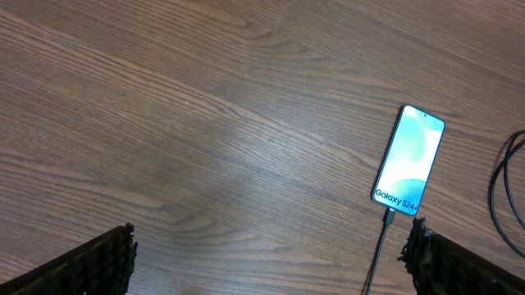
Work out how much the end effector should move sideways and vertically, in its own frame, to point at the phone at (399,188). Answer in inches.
right by 8.0 inches and down by 6.1 inches
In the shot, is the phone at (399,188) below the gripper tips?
no
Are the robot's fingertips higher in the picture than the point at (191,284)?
yes
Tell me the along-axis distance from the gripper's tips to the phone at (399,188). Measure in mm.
about 257 millimetres
